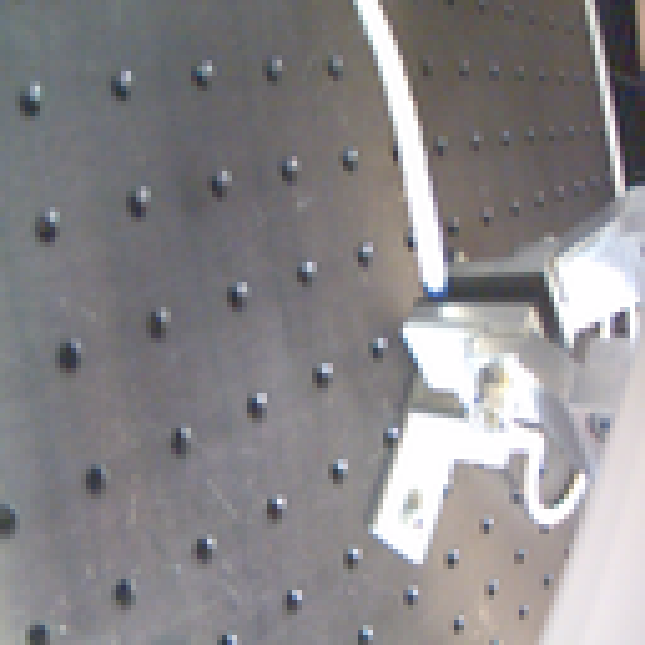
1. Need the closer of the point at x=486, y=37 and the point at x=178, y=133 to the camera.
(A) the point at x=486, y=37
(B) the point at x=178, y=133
B
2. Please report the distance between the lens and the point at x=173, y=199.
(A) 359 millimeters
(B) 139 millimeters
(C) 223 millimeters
B
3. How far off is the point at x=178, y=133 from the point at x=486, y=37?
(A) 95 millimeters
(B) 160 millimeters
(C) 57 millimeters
B
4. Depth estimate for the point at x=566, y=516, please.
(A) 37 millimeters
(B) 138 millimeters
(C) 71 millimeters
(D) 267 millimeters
D
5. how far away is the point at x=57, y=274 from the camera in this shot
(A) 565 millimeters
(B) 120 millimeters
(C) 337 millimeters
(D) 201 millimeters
B
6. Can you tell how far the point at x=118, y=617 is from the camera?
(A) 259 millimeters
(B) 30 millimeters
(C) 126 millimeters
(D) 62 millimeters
C
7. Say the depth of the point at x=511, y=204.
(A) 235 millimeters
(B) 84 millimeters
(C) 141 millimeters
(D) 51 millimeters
A
